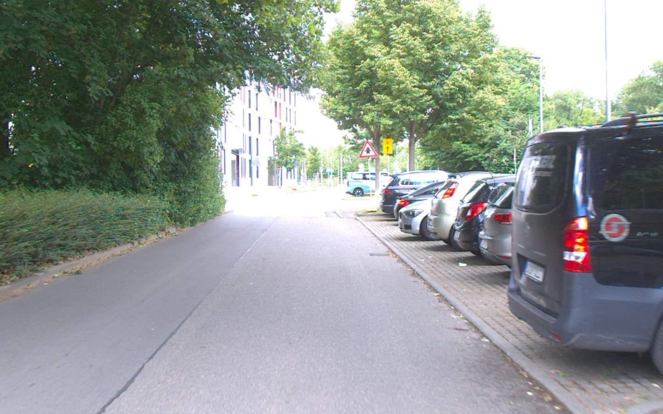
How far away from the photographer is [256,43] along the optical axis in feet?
63.0

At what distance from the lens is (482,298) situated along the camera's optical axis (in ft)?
30.5

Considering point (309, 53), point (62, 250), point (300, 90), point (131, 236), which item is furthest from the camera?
point (309, 53)

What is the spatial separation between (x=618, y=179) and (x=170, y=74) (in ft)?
43.6

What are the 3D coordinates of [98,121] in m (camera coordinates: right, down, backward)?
(-5.44, -1.89, -17.08)

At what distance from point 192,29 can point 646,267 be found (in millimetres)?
13974

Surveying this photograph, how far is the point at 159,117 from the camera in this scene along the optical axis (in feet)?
53.1

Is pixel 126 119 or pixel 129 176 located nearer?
pixel 126 119

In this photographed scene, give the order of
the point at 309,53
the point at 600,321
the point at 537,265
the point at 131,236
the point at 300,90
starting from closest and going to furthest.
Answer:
the point at 600,321
the point at 537,265
the point at 131,236
the point at 300,90
the point at 309,53

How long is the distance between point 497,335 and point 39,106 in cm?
1106

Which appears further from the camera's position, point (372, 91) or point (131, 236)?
point (372, 91)

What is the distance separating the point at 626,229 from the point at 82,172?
1281 cm

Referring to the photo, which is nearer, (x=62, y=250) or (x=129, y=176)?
(x=62, y=250)

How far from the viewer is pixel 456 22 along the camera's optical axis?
1149 inches

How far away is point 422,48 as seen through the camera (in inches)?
1125

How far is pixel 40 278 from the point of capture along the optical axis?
10477mm

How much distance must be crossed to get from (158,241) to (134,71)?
4.37m

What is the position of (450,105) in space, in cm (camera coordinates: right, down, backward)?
(481, -392, -2988)

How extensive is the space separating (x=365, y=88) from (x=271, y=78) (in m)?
12.2

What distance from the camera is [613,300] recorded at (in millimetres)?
5223

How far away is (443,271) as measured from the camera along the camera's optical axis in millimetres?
12007

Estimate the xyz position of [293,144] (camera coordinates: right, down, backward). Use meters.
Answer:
(-3.83, -5.95, -74.12)

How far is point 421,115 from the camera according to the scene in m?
29.0
